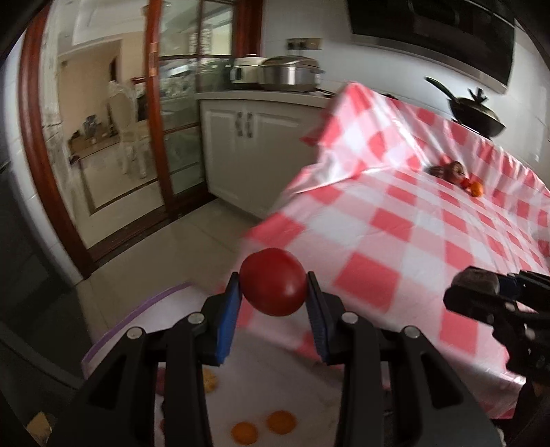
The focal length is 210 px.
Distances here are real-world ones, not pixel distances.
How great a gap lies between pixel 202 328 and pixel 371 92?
0.534 meters

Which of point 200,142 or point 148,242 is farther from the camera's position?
point 200,142

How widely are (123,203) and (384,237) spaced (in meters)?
1.944

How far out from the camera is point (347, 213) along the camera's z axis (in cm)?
26.0

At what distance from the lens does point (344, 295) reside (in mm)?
164

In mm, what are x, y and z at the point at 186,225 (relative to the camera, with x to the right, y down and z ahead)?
(-582, -6, 1326)

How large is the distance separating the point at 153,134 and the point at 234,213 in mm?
768

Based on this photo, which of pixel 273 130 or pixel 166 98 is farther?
pixel 166 98

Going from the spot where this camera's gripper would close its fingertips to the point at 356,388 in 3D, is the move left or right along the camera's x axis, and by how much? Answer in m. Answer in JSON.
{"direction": "right", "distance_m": 0.024}

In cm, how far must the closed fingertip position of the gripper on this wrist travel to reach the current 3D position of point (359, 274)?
9.4

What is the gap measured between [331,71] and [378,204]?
3.894ft

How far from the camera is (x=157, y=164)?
3.872ft

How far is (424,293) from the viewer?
16.0 centimetres

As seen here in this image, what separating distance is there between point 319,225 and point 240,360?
0.262 m

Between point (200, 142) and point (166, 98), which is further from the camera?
point (200, 142)

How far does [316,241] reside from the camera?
215 mm

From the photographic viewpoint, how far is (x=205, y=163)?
138.0 cm

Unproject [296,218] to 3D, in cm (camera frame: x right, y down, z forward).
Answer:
(2.6, -0.9, 24.5)

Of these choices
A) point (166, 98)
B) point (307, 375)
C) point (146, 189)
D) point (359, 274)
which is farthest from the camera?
point (146, 189)

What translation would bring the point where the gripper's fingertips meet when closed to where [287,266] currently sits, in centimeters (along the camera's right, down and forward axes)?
(0.7, -1.4, -2.2)

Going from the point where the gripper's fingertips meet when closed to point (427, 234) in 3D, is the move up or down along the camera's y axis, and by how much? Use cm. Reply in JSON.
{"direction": "up", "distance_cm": 2.3}

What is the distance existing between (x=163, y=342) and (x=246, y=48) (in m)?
1.748

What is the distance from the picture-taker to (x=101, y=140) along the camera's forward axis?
2177mm

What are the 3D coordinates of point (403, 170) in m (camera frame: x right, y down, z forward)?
(0.311, -0.135, 0.431)

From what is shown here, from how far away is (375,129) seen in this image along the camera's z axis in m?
0.360

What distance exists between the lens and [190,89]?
1108 mm

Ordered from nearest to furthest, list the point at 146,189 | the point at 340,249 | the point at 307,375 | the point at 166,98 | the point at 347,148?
the point at 340,249 → the point at 307,375 → the point at 347,148 → the point at 166,98 → the point at 146,189
